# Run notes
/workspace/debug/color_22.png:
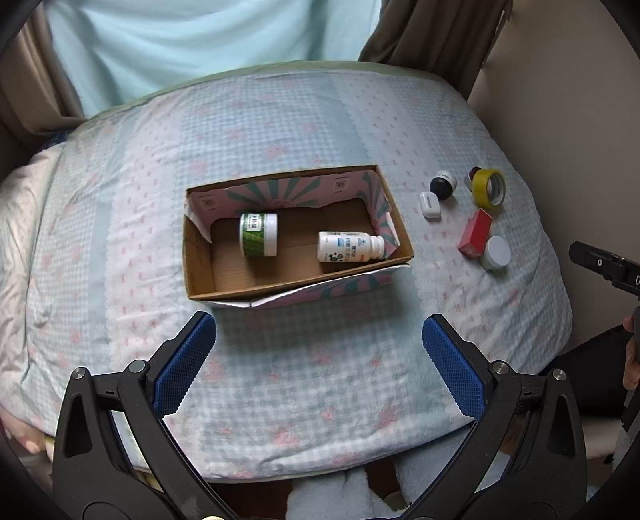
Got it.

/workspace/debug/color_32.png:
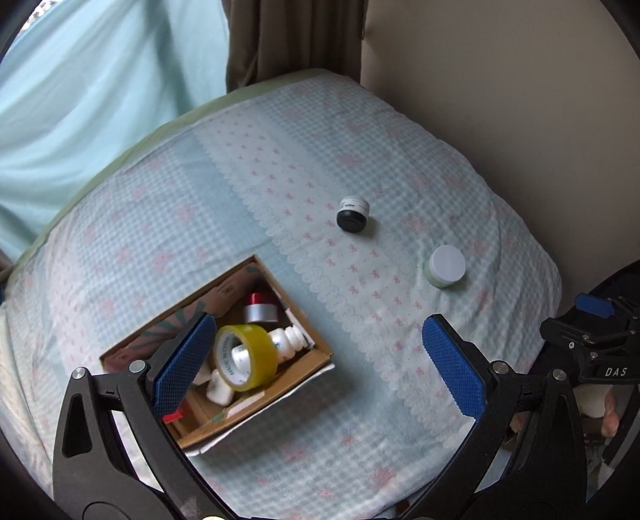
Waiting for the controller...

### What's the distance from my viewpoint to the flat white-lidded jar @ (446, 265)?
Somewhere near 38.6 cm.

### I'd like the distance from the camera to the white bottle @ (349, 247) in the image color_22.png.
It's about 38.4 cm away.

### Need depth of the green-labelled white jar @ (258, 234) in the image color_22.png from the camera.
Its depth is about 35.6 cm.

